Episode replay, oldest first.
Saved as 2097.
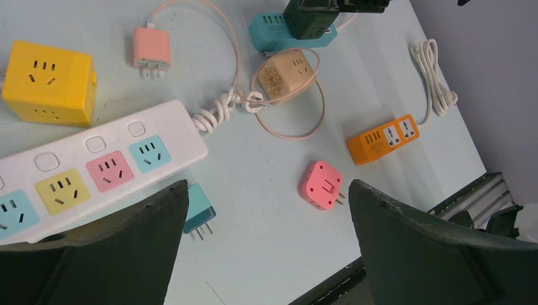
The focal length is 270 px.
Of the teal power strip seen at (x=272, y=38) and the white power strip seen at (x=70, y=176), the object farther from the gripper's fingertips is the teal power strip.
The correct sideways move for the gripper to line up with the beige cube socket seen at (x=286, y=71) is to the right.
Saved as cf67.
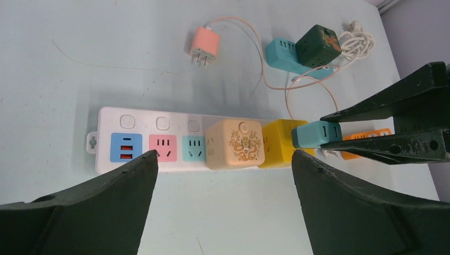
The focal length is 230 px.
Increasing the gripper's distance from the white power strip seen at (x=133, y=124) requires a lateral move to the right.
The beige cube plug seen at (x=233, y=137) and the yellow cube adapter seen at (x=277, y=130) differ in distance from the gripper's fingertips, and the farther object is the yellow cube adapter.
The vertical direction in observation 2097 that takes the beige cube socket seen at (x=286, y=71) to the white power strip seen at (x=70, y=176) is down.
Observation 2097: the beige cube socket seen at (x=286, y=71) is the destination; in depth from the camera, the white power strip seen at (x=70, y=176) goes farther
